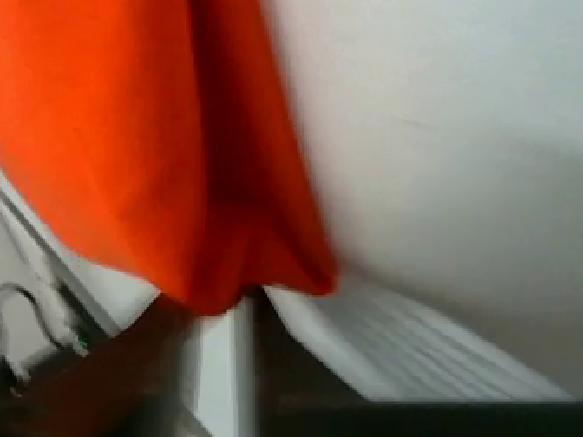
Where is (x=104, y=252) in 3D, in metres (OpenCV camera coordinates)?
(-0.038, 0.007, 0.135)

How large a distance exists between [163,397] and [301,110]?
5.6 centimetres

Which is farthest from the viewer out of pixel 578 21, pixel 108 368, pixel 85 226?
pixel 85 226

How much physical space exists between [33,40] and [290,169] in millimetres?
52

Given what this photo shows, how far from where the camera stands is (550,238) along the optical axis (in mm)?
84

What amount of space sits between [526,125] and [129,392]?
0.06 metres

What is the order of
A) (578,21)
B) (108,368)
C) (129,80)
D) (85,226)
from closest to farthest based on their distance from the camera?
(578,21)
(108,368)
(129,80)
(85,226)

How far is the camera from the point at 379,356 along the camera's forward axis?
14.2 centimetres

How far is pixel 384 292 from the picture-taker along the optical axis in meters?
0.13

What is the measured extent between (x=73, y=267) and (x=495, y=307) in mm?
466

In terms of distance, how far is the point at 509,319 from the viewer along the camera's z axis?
0.325ft

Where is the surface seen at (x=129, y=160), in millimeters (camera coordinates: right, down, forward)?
(-28, -10, 118)

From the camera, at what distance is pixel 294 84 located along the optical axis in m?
0.12

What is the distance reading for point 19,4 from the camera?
116mm

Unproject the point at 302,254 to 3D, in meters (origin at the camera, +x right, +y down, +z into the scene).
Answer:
(0.002, 0.007, 0.133)

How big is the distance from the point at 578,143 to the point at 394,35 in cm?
2.8

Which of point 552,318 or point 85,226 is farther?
point 85,226

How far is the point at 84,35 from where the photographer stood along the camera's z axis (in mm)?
113

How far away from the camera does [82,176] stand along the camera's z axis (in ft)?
0.41

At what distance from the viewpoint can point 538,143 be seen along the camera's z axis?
0.08m

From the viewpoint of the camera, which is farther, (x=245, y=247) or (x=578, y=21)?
(x=245, y=247)

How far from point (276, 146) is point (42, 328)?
84.7 centimetres
